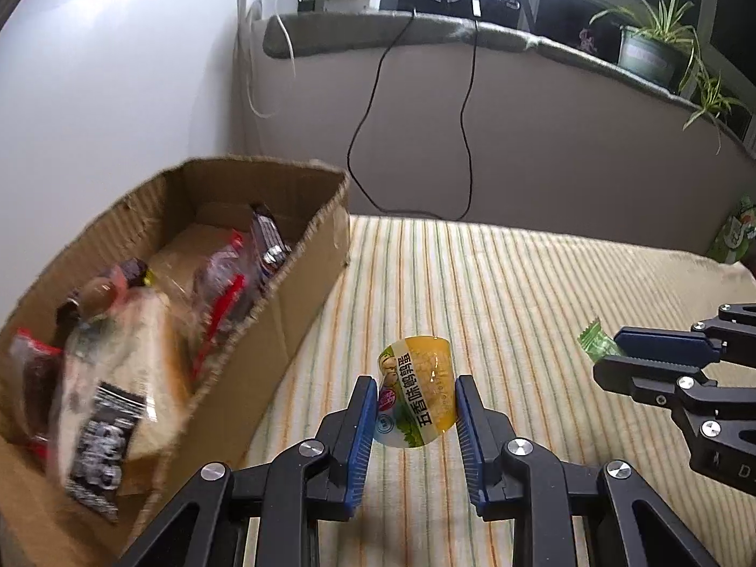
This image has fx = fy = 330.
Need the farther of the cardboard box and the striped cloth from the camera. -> striped cloth
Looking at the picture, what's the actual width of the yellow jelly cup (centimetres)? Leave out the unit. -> 2.8
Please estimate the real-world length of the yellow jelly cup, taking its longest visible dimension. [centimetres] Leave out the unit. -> 4.2
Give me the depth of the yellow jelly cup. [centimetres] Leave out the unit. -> 11.5
